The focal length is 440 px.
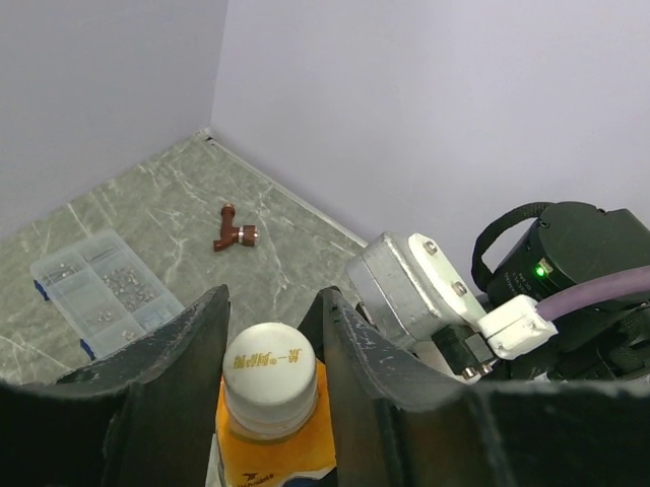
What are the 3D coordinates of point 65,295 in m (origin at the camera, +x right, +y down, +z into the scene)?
(-0.373, 0.075, 0.603)

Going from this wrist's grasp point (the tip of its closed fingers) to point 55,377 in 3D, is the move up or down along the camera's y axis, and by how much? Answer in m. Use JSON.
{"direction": "down", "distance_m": 0.161}

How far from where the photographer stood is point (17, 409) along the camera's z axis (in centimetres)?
3.8

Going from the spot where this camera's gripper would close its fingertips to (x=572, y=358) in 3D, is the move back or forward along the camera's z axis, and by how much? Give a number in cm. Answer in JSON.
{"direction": "forward", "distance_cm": 12.3}

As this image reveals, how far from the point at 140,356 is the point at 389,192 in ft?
2.654

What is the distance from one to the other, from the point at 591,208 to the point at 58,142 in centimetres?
70.2

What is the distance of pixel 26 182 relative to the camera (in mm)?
635

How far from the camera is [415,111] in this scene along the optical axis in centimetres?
75.2

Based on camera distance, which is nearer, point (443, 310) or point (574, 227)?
point (443, 310)

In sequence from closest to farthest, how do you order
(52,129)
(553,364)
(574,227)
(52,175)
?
(574,227) → (553,364) → (52,129) → (52,175)

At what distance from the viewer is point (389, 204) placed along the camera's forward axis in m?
0.882

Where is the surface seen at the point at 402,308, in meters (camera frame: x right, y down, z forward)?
(0.028, 0.024, 0.161)

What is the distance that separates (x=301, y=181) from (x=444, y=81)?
0.368 metres

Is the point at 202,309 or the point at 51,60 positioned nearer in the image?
the point at 202,309

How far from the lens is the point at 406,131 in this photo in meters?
0.781

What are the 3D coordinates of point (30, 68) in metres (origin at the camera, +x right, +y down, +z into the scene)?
(-0.384, -0.229, 0.543)

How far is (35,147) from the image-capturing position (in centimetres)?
61.7

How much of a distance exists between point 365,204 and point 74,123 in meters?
0.546

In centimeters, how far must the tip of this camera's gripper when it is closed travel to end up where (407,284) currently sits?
4.8

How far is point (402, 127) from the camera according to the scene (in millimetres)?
780

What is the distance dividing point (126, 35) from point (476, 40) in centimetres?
52.3

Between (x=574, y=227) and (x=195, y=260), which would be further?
(x=195, y=260)

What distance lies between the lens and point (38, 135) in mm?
610

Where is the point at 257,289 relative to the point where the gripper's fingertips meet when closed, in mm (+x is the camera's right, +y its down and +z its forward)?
(-101, 61, 604)

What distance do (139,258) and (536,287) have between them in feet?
2.135

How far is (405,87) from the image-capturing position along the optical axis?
2.425 ft

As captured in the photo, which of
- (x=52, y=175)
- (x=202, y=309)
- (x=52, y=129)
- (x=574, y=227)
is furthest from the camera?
(x=52, y=175)
